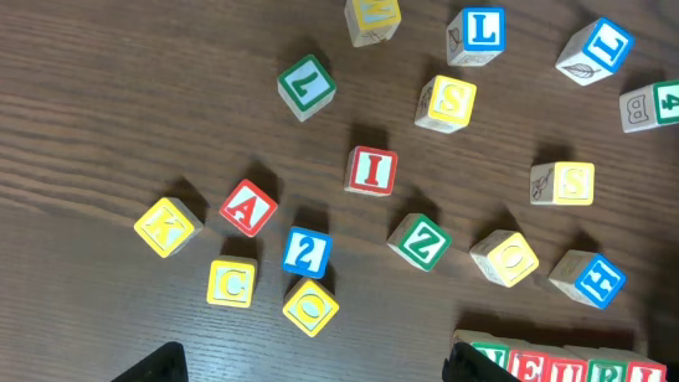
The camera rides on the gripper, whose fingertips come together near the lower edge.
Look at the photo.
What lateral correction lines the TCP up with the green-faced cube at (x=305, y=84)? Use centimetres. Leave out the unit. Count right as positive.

-0.5

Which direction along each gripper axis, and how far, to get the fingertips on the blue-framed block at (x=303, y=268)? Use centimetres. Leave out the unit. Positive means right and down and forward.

(-0.6, 7.7, 16.4)

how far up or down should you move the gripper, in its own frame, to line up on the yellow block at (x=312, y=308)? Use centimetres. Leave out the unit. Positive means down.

10.2

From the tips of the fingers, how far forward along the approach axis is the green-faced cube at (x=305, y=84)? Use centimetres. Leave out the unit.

21.5

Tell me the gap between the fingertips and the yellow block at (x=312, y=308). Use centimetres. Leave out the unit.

18.4

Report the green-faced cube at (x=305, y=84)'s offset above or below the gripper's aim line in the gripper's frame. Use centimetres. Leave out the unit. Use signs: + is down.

-3.7

